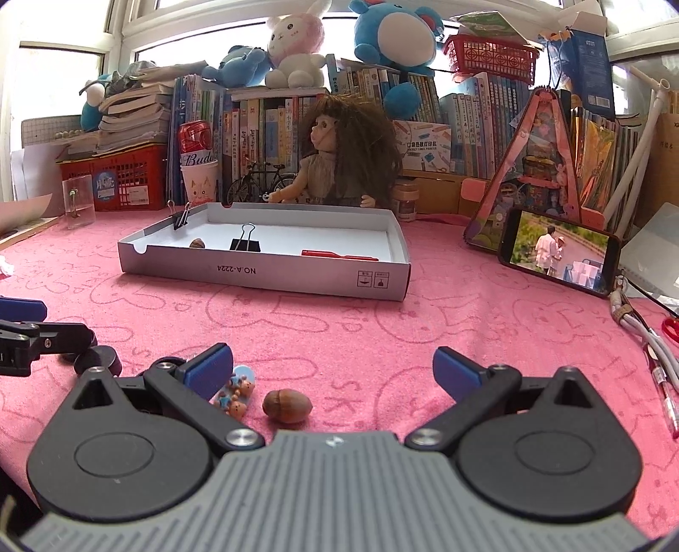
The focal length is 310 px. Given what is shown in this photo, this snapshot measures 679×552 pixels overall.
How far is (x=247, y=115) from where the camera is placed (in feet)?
1.969

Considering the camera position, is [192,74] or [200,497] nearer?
[200,497]

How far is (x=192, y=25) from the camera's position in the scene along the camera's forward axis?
65.8cm

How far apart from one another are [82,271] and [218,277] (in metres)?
0.197

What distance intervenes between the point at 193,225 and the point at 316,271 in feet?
0.917

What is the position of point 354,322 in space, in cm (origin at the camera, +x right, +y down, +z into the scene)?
(1.5, 4.0, 24.0)

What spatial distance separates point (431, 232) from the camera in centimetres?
50.5

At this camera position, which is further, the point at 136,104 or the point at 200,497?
the point at 136,104

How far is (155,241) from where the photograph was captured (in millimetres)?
353

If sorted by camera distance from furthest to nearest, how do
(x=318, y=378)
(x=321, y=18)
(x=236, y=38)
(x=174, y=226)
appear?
(x=236, y=38) > (x=321, y=18) > (x=174, y=226) > (x=318, y=378)

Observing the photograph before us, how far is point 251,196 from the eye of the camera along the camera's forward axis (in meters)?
0.631

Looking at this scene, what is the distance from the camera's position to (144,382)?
7.6 centimetres

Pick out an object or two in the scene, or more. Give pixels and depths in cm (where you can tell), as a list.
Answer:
- pen (662,383)
- brown nut (288,406): 14.1 cm

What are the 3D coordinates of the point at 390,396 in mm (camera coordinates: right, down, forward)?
(31, 71, 168)

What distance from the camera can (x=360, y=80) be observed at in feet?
1.918

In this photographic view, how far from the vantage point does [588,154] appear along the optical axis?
1.523 feet

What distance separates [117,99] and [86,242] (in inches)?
15.55

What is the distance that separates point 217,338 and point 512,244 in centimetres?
36.1
